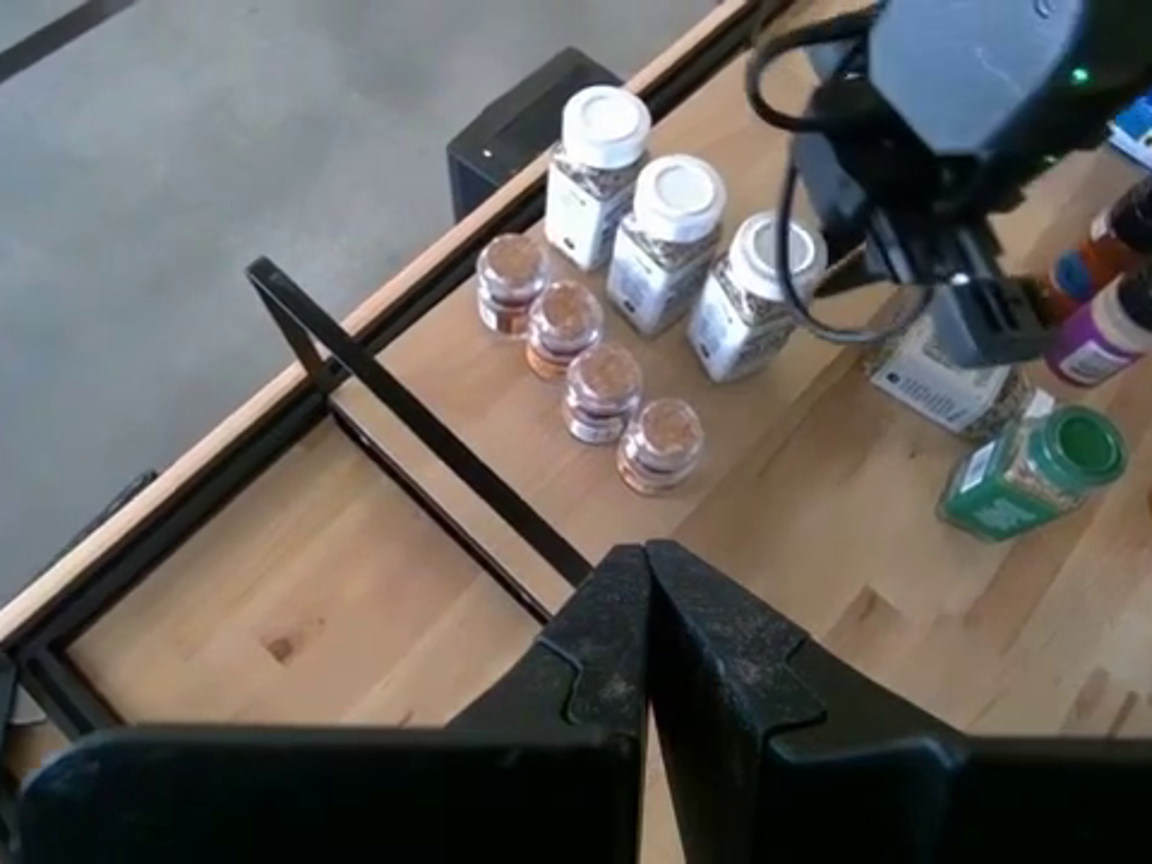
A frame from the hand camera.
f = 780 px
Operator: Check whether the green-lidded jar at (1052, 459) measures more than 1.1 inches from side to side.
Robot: yes
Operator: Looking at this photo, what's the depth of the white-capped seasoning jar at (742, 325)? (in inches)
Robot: Depth: 15.5 inches.
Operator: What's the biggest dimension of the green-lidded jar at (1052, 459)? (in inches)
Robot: Estimated 4.2 inches.
